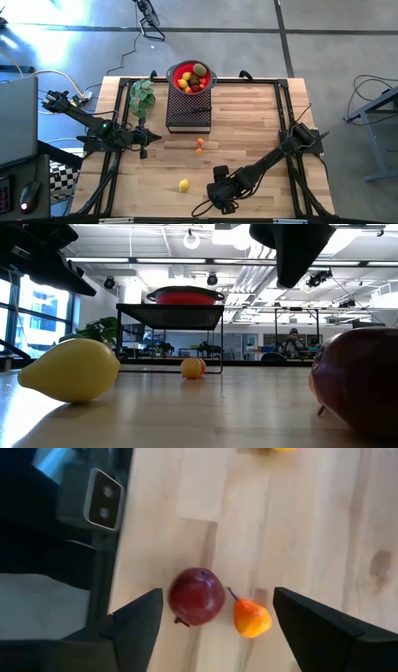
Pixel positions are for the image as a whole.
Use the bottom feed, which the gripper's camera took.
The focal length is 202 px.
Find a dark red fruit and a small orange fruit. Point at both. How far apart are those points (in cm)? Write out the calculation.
Dark red fruit: at (197, 597), depth ≈ 14.9 cm
Small orange fruit: at (252, 618), depth ≈ 16.5 cm
Offset across the image ≈ 4.9 cm
Depth offset = 16.5 - 14.9 = 1.6 cm
Distance = sqrt(offset across the image^2 + depth offset^2) = sqrt(4.9^2 + 1.6^2) = 5.2 cm
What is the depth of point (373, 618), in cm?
18.4
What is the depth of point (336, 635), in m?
0.064
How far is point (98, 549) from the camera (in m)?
0.192
